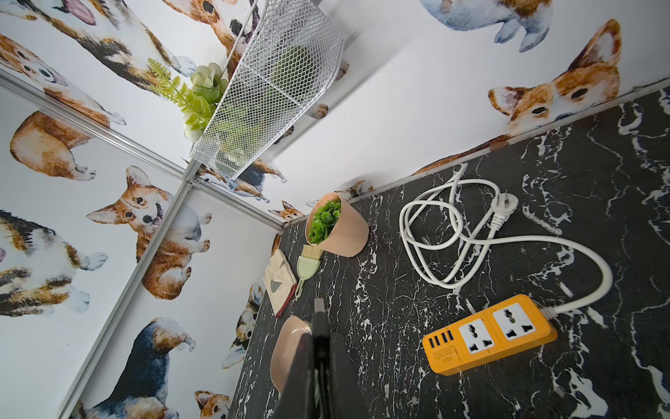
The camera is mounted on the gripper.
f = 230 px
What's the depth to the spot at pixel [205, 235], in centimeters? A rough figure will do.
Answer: 91 cm
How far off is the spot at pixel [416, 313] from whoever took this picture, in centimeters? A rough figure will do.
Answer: 43 cm
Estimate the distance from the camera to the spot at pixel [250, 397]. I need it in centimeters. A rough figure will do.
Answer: 71 cm
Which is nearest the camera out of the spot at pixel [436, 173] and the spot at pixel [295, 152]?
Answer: the spot at pixel [436, 173]
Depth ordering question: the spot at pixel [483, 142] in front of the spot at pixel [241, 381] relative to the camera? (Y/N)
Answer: Y
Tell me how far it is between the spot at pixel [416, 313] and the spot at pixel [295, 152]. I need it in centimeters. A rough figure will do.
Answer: 47 cm
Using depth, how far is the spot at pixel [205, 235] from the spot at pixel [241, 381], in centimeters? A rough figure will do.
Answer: 50 cm
